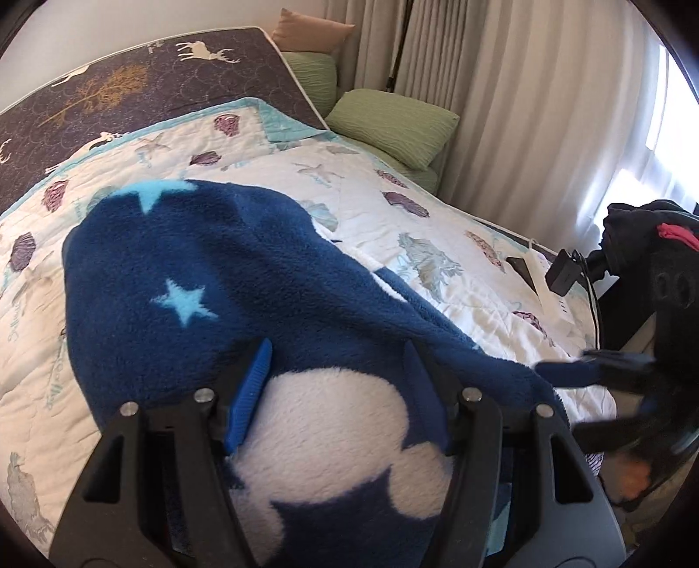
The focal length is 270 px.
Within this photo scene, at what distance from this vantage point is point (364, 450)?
0.288 feet

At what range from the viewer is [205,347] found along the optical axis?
11.1 centimetres

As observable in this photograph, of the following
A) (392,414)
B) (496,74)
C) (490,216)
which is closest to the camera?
(392,414)

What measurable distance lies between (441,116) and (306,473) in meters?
1.076

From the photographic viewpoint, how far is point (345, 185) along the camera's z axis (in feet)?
1.637

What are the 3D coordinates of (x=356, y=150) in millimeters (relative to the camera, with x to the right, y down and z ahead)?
(57, -398, 779)

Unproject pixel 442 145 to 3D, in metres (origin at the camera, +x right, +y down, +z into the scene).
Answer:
(0.390, -0.490, 0.864)

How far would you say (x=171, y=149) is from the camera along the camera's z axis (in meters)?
0.564

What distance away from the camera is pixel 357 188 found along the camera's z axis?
0.506 metres

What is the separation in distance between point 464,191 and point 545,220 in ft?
1.302

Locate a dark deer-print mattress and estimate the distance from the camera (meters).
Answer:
(153, 88), 0.572 meters

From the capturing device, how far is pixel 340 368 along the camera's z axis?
0.114 metres

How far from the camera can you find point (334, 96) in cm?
112.8

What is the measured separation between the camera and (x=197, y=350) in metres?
0.108

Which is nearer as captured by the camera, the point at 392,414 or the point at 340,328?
the point at 392,414

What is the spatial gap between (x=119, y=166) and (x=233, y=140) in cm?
35.2

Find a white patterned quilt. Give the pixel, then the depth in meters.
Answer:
(437, 210), 0.587 meters

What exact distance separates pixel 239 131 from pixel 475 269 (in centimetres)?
75.4

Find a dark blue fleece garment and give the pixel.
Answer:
(197, 262)

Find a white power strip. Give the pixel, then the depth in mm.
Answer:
(555, 302), 316 mm
